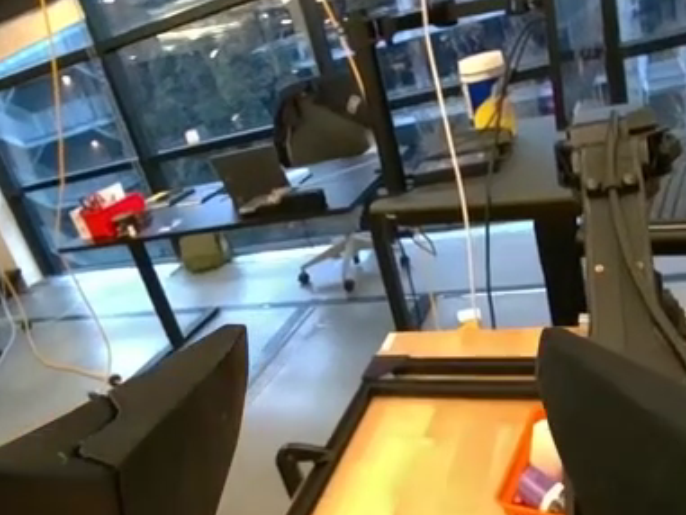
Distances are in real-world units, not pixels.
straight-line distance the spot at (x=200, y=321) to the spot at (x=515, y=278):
1.89 metres
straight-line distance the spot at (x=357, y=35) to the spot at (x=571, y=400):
1.19 metres
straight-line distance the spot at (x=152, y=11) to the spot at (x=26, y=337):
2.42 metres
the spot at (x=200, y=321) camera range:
3.59 metres
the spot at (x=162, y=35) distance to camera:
3.99 metres
